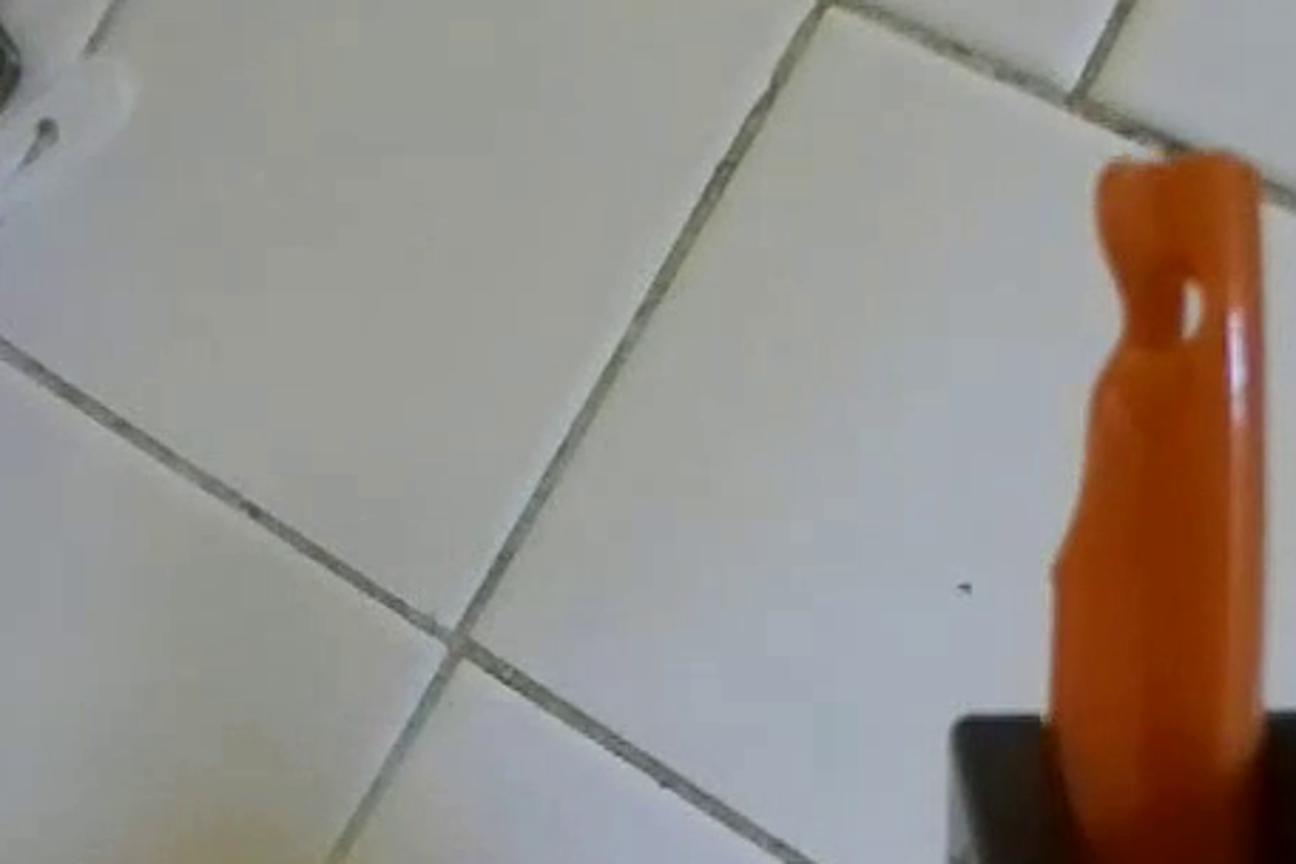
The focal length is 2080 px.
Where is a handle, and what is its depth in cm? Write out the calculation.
Pixel: (1152, 683)
Edges: (1053, 646), (1260, 648)
Span in pixels = √((1260 - 1053)² + (648 - 646)²) = 207 px
Physical span ≈ 1.6 cm
Distance = focal length · physical span / span in pixels = 2080 · 1.6 / 207 = 16.1 cm
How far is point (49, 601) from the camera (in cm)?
32.5
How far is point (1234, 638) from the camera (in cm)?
15.8
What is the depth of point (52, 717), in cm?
32.1
